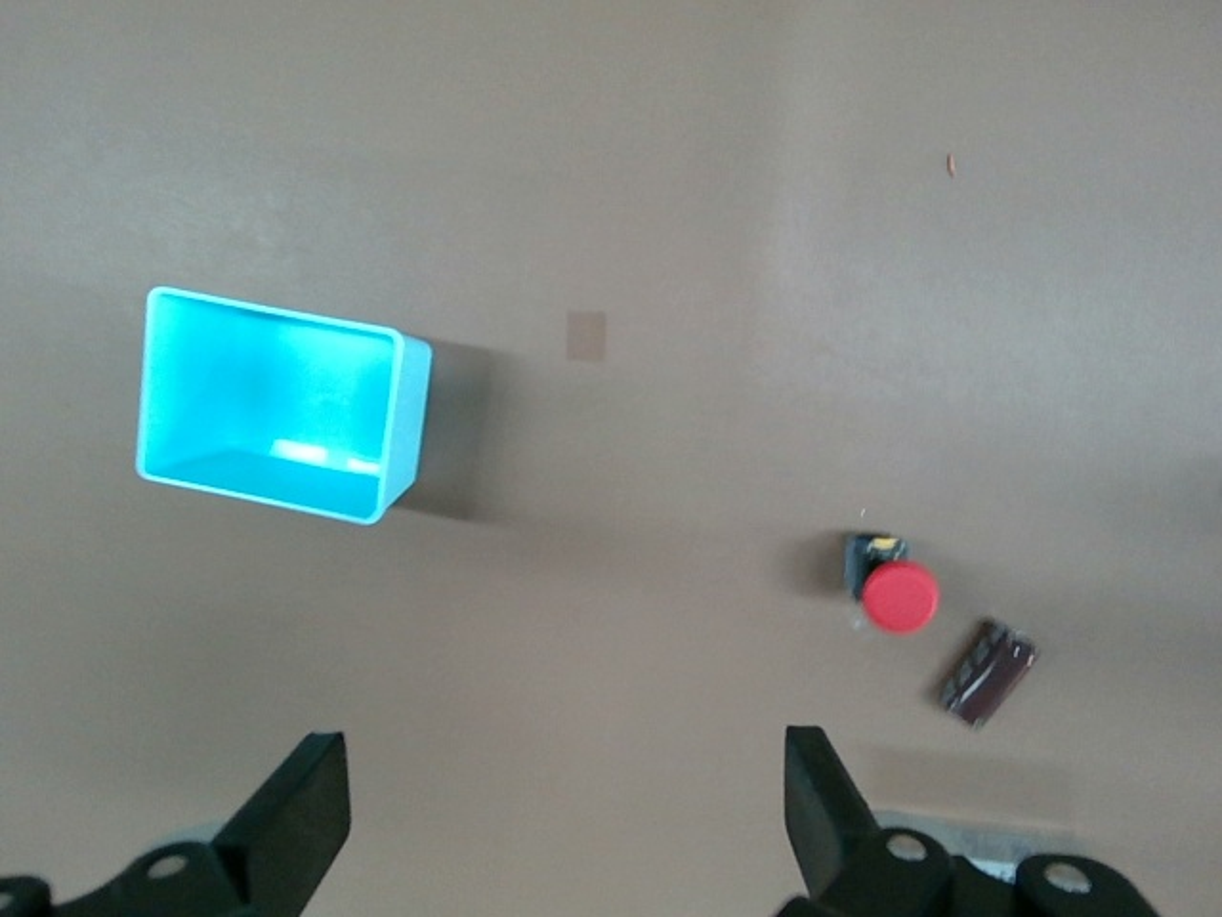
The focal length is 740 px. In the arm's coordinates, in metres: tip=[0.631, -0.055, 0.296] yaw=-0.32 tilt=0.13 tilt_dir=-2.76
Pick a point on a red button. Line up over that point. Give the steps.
Red button: at (902, 591)
Going straight down, the gripper lands at: (647, 484)
Error right in the image ≈ 0.136 m
Error up in the image ≈ -0.041 m
Image right, in the arm's axes = (cos(yaw), sin(yaw)) = (cos(-0.32), sin(-0.32)) = (0.949, -0.315)
Image up, in the arm's axes = (-sin(yaw), cos(yaw)) = (0.315, 0.949)
Move = error right · image right + error up · image up = 0.136 · (0.949, -0.315) + (-0.041) · (0.315, 0.949) = (0.116, -0.082) m
Goal = tip + move = (0.631, -0.055) + (0.116, -0.082) = (0.747, -0.137) m
Distance to move = √(0.116² + (-0.082)²) = 0.142 m
Lined up before moving (within 0.02 m)? 0.142 ≥ 0.02, so no
